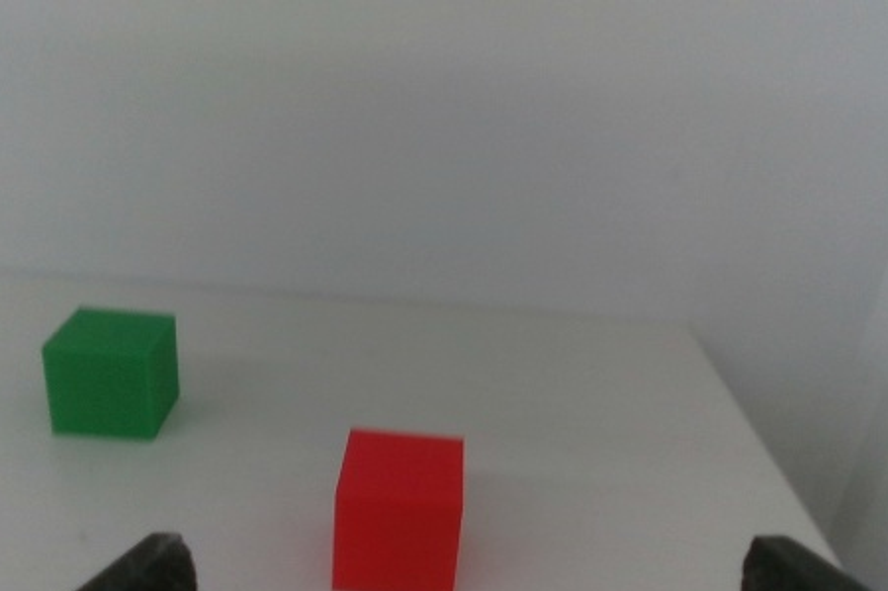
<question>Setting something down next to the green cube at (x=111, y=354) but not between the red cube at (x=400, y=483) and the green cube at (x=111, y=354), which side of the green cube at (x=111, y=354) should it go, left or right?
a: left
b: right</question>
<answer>a: left</answer>
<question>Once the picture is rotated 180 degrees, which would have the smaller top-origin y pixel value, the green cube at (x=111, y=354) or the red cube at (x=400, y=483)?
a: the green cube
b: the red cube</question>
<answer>b: the red cube</answer>
